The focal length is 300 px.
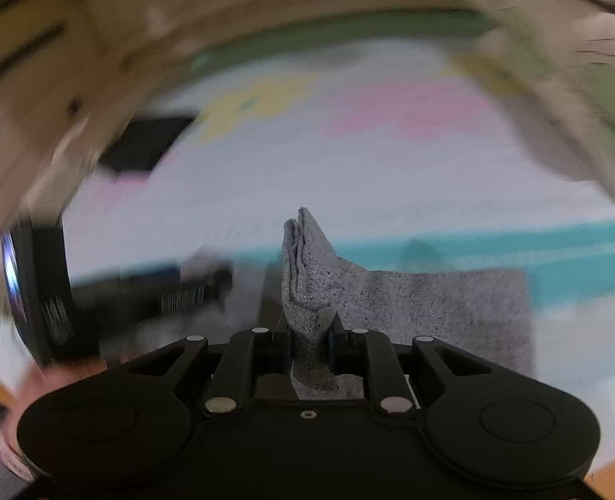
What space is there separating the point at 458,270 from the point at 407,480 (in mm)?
283

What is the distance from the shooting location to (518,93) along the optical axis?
445mm

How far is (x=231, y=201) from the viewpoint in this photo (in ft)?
1.429

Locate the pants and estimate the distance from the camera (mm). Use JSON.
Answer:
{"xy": [425, 305], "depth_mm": 267}

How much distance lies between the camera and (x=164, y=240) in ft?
1.398

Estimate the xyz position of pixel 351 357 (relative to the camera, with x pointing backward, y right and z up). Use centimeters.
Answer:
(-9.6, 1.5, -3.6)

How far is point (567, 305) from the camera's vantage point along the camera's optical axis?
8.65 inches

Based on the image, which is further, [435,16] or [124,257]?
[435,16]

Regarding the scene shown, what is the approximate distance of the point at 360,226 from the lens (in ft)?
1.140

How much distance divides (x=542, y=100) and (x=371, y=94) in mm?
339

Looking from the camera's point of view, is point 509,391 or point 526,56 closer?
point 509,391

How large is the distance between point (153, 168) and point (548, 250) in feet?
2.330

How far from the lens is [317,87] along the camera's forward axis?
0.600m

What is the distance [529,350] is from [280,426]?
0.273 metres

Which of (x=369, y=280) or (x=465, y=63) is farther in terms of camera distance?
(x=465, y=63)

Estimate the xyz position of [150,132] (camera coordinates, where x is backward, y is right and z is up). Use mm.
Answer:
(-627, -388, 290)

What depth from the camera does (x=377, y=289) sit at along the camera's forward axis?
0.943 ft

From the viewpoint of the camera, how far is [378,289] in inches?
11.31
